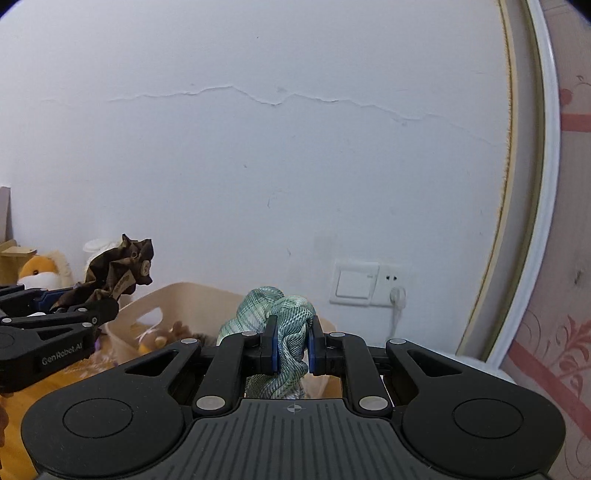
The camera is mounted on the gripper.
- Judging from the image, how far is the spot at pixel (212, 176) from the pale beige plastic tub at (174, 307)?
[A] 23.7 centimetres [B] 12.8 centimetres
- A
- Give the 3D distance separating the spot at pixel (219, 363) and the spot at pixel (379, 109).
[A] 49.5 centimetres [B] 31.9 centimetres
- A
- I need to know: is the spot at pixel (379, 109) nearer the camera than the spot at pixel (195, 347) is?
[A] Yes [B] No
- B
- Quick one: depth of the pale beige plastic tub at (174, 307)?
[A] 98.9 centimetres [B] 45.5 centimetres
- B
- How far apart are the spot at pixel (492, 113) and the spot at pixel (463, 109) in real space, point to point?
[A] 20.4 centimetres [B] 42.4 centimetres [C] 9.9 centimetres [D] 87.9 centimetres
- C
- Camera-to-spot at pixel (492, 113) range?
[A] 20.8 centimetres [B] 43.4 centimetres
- B
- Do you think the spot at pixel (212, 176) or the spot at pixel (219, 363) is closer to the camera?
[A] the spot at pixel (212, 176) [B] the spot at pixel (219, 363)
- B
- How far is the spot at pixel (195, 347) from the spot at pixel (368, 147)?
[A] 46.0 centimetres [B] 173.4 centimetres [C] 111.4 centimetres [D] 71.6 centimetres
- A
